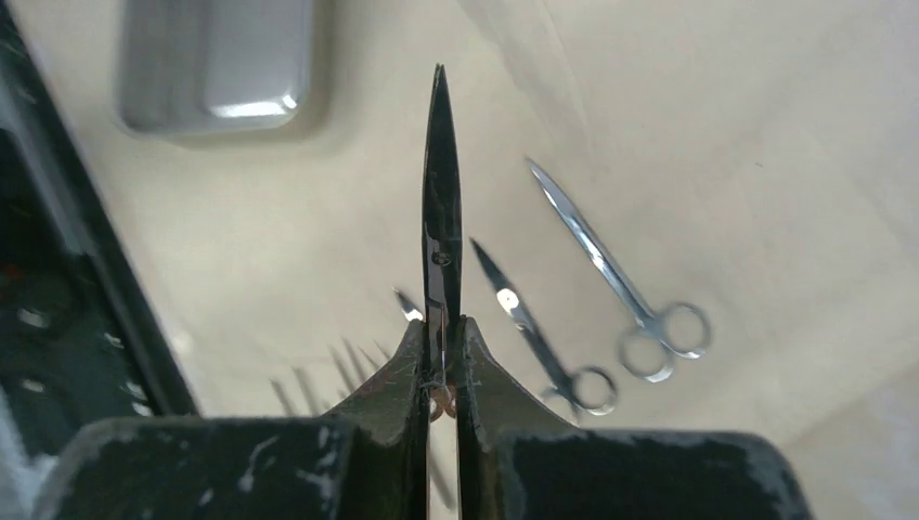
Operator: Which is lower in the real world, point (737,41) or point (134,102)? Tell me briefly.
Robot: Point (737,41) is lower.
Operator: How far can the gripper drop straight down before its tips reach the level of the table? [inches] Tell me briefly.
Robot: The tips are 6.3in up.
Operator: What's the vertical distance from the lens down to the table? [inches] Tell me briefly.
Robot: The camera is at 12.0in.
